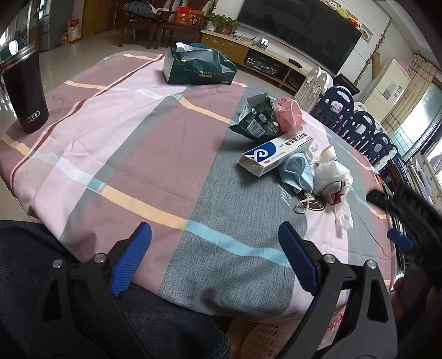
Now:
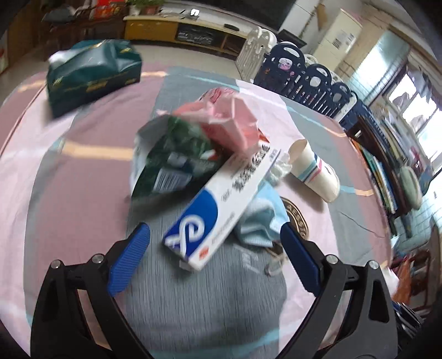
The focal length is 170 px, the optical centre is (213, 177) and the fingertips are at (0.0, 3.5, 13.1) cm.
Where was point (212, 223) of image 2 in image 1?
[272, 153]
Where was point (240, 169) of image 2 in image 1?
[289, 138]
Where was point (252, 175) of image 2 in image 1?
[296, 142]
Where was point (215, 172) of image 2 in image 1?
[276, 137]
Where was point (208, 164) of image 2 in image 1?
[274, 129]
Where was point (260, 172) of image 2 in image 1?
[300, 142]
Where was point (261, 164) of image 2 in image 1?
[301, 139]
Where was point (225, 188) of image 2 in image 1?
[281, 143]
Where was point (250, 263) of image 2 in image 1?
[286, 198]
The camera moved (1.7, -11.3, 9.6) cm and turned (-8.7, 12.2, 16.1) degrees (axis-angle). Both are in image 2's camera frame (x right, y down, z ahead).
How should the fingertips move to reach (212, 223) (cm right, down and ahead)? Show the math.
Same point in image 1: (272, 153)
Lens distortion: small
With the camera's turn undone = (272, 153) rotated by (8.7, -12.2, -16.1) degrees = (223, 117)
Disparity in y = 117 - 223 = -106 px
Pixels from centre = 117 - 177 = -60 px
Depth = (focal length * move down - pixels from centre * move ahead) / disparity = (170 * (-11.3) - (-60) * 9.6) / (-106) = (-1921 - (-576)) / (-106) = -1345 / (-106) = 12.7 cm
Right of the camera = (x - centre x) * depth / focal length = (212 - 213) * 12.7 / 170 = -0.1 cm
Down from the camera = (y - centre y) * depth / focal length = (223 - 177) * 12.7 / 170 = 3.4 cm
Offset = (right, down, depth) - fingertips = (-0.1, 3.4, 12.7) - (0.0, 3.5, 13.1) = (-0.1, -0.1, -0.4) cm
Would the fingertips close on that exact spot? yes
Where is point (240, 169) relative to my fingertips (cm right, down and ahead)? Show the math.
Same point in image 1: (289, 138)
Lens distortion: too large to triangulate
Depth by eye: about 14.7 cm
Right of the camera = (x - centre x) * depth / focal length = (240 - 213) * 14.7 / 170 = 2.3 cm
Down from the camera = (y - centre y) * depth / focal length = (169 - 177) * 14.7 / 170 = -0.7 cm
Offset = (right, down, depth) - fingertips = (2.3, -0.7, 14.7) - (0.0, 3.5, 13.1) = (2.3, -4.2, 1.6) cm
Would the fingertips close on that exact spot? no
